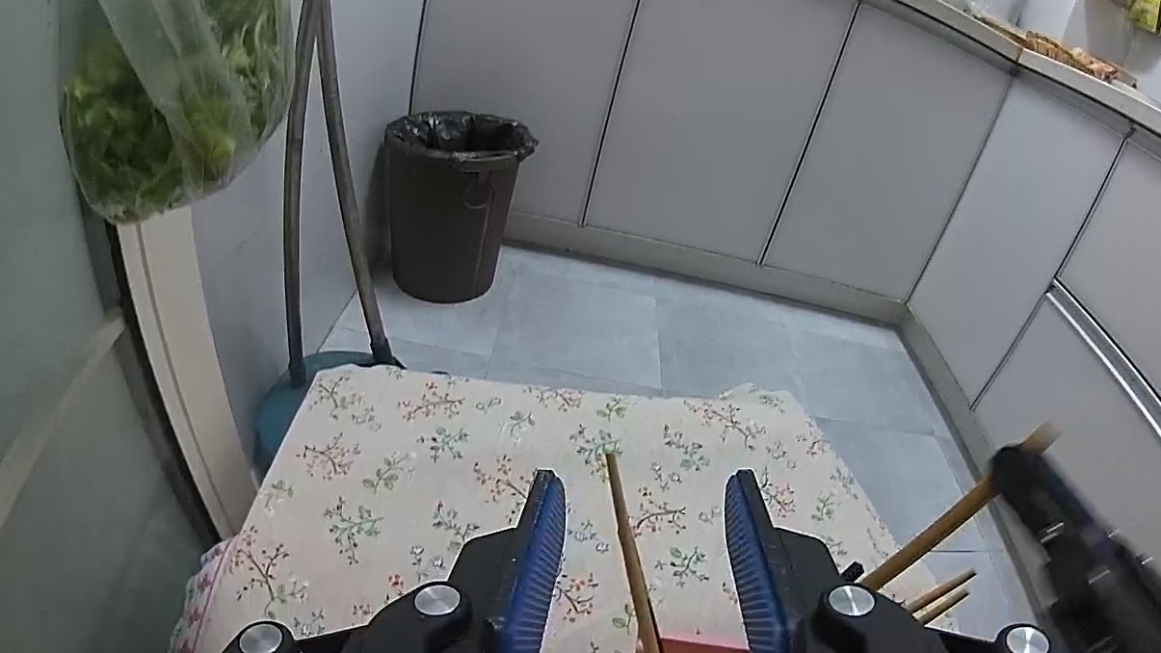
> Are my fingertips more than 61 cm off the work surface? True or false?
false
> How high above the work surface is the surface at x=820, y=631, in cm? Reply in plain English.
It's 32.0 cm up.
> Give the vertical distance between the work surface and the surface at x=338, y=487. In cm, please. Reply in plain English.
Its height is 0.0 cm.
